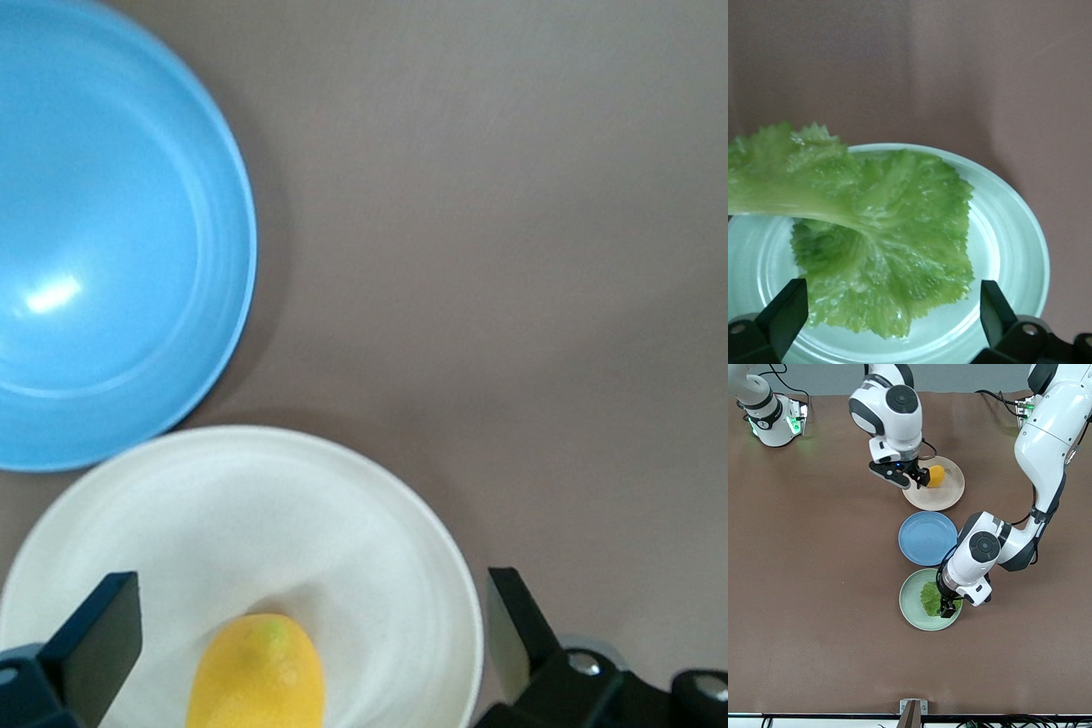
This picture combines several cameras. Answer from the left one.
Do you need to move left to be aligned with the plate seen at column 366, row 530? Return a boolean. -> False
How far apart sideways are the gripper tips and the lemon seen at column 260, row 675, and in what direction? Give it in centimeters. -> 2.7 centimeters to the left.
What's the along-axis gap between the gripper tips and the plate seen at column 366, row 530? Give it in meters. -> 0.111 meters.
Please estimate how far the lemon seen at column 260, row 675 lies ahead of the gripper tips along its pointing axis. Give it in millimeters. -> 71 millimeters.
